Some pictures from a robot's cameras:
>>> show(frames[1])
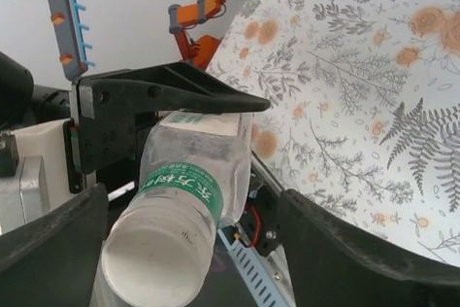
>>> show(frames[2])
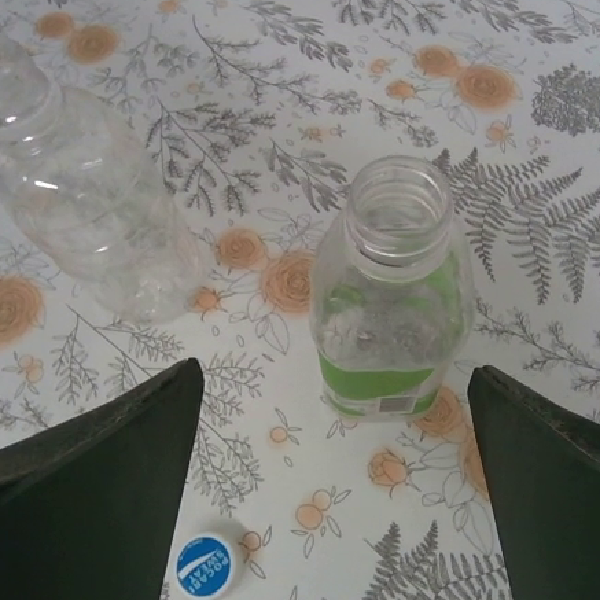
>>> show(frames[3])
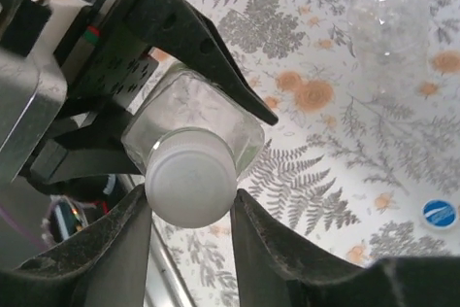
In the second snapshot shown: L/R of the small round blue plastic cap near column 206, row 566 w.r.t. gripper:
left
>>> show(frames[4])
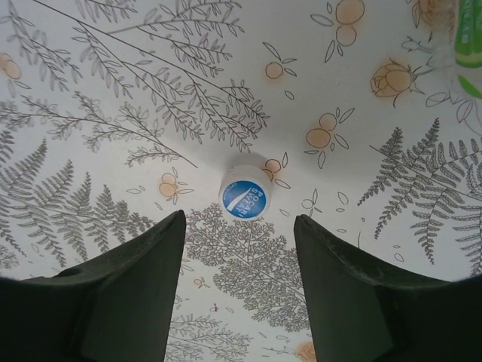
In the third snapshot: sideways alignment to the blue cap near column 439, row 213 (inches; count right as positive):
8.4
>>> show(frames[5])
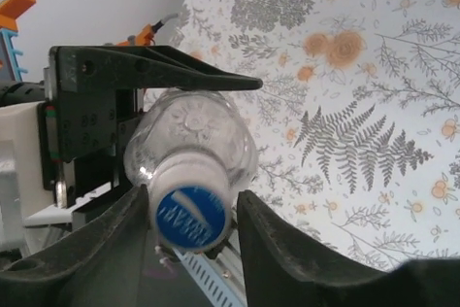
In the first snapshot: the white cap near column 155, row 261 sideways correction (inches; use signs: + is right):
-0.5
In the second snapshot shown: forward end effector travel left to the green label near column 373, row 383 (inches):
1.1
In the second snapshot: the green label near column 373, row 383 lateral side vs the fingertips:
right
